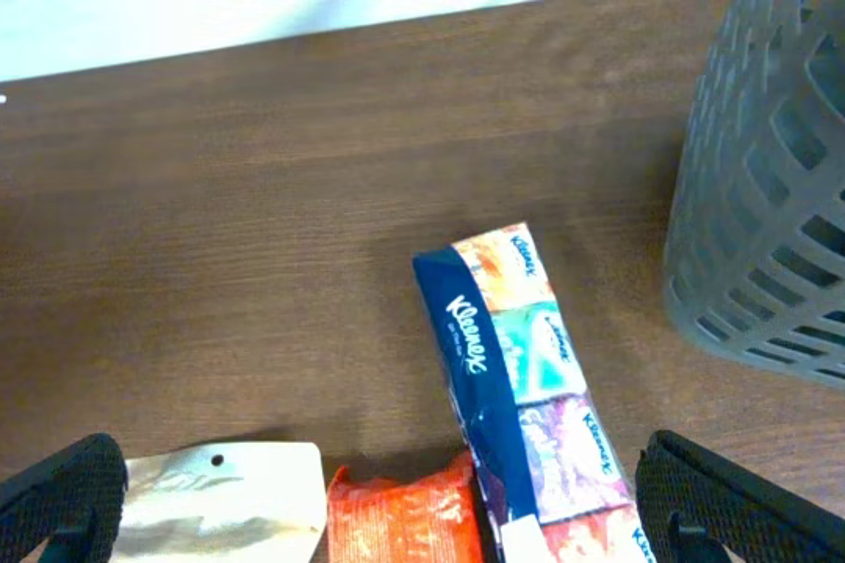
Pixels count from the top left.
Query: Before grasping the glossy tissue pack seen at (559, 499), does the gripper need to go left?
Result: no
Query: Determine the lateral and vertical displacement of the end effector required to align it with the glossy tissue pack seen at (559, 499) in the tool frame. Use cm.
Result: right: 7.8 cm, down: 12.6 cm
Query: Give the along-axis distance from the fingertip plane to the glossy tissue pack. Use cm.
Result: approximately 10.0 cm
